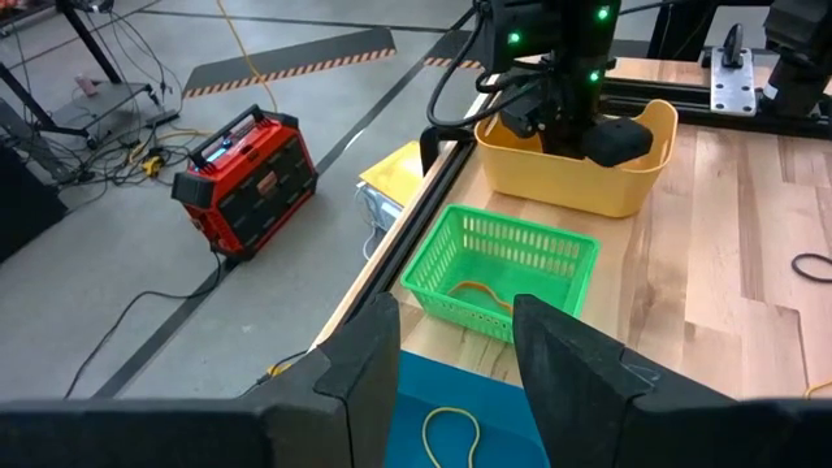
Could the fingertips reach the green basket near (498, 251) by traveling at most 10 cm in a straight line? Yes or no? no
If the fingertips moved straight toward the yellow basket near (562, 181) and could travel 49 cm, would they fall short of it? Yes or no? no
